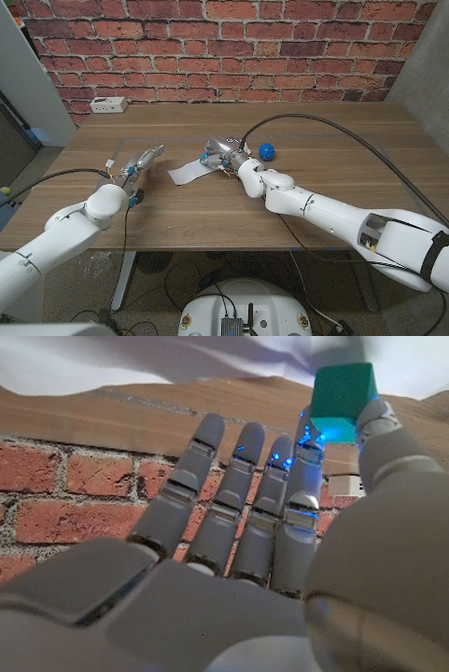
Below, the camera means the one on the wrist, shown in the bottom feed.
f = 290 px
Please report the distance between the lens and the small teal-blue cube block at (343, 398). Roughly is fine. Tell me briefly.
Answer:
Roughly 0.12 metres from the viewpoint.
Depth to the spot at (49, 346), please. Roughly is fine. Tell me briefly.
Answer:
Around 0.14 metres.
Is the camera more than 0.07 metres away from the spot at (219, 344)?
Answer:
yep
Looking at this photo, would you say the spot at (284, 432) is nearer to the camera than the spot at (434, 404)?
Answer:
nope
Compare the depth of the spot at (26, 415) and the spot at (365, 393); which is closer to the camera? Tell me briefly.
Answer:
The spot at (365, 393) is closer to the camera.
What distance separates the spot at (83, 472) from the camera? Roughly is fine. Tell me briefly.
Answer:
Roughly 0.47 metres.
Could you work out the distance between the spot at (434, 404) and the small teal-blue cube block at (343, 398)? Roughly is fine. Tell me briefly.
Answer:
Close to 0.12 metres.
